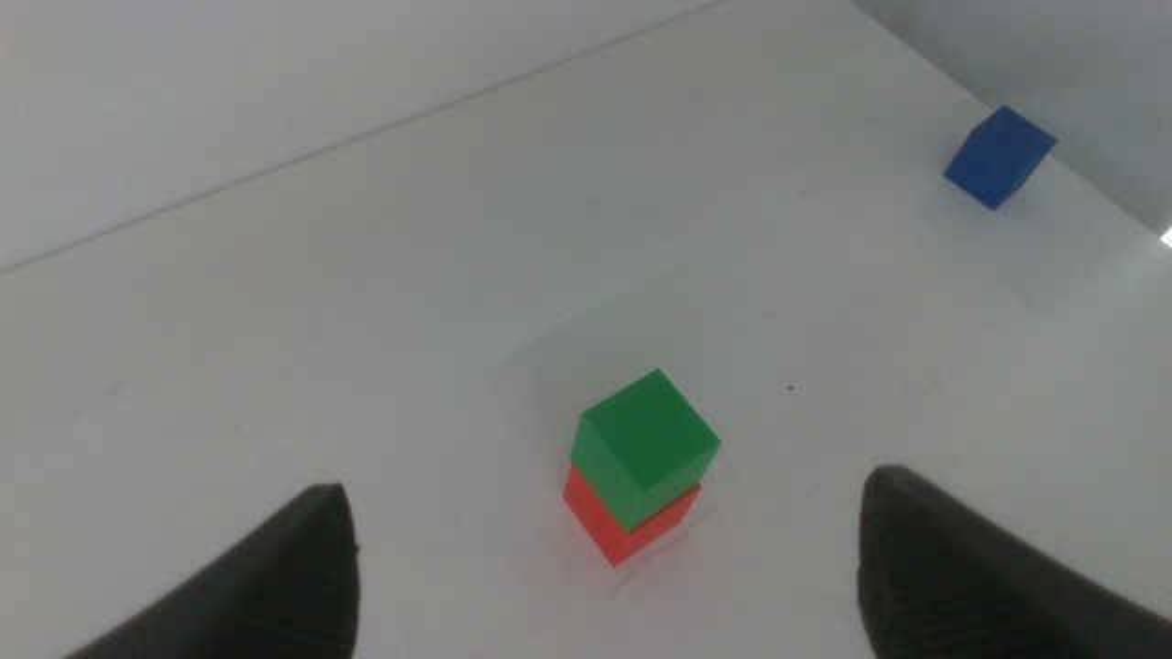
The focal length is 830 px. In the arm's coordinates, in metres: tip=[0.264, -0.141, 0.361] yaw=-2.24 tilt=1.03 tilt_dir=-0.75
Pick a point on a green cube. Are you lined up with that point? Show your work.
Green cube: pixel (645, 442)
Spot straight below the gripper: below the image
Error right in the image: about 0.055 m
Error up in the image: about 0.154 m
Image right, in the arm's axes = (cos(yaw), sin(yaw)) = (cos(-2.24), sin(-2.24)) = (-0.620, -0.784)
Image up, in the arm's axes = (-sin(yaw), cos(yaw)) = (0.784, -0.620)
Move = error right * image right + error up * image up = 0.055 * (-0.620, -0.784) + 0.154 * (0.784, -0.620) = (0.087, -0.139) m
Target = tip + move = (0.264, -0.141) + (0.087, -0.139) = (0.351, -0.280) m
Distance to move = sqrt(0.087^2 + (-0.139)^2) = 0.164 m
Lined up (within 0.02 m)? 0.164 >= 0.02, so no
